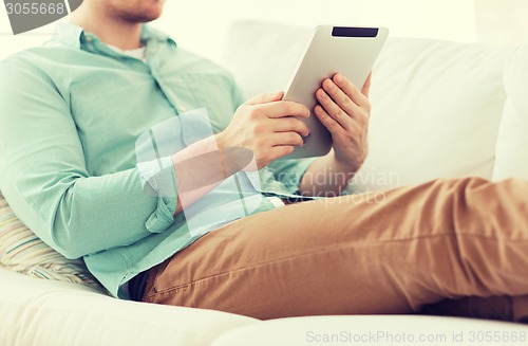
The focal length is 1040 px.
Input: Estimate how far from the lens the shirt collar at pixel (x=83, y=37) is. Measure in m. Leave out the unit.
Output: 1.876
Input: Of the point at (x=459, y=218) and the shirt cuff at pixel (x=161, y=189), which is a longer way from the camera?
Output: shirt cuff at pixel (x=161, y=189)
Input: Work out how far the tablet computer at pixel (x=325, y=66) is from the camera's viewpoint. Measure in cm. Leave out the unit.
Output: 166.8
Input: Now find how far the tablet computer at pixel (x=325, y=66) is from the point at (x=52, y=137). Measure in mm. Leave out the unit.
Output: 448
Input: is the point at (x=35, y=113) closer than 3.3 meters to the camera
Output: Yes.
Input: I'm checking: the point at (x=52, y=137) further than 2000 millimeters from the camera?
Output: No.
